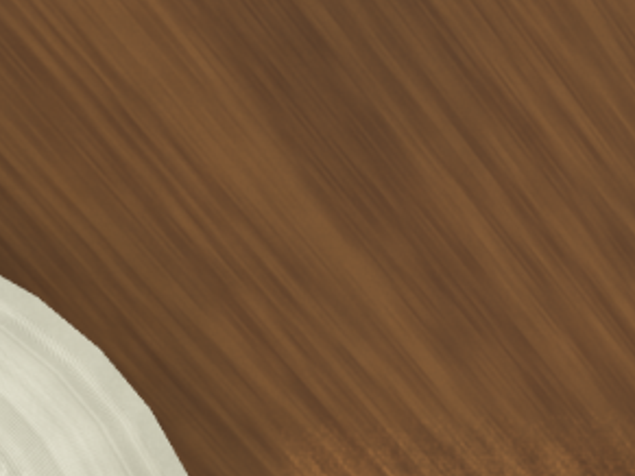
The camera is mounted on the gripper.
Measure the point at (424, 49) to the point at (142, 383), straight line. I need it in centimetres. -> ~7.9 centimetres
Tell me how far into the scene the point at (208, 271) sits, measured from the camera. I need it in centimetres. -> Maybe 21.0 centimetres.
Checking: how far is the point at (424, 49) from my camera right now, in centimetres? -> Looks like 21.8 centimetres.
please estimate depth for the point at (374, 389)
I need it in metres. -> Estimated at 0.222 metres.
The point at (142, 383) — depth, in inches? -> 8.2 inches.
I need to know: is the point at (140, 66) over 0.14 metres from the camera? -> yes
